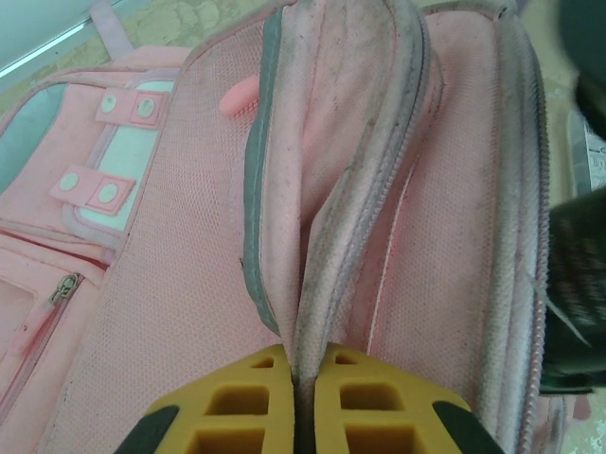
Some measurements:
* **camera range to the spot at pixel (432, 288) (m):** 0.091
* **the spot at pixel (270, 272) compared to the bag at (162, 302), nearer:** spot at pixel (270, 272)
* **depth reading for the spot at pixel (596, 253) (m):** 0.108
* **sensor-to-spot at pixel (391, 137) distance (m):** 0.082
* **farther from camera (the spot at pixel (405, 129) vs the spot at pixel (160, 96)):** spot at pixel (160, 96)
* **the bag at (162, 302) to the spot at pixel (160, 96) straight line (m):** 0.155
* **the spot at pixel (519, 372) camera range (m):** 0.072
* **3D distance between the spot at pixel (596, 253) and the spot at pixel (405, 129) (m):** 0.074
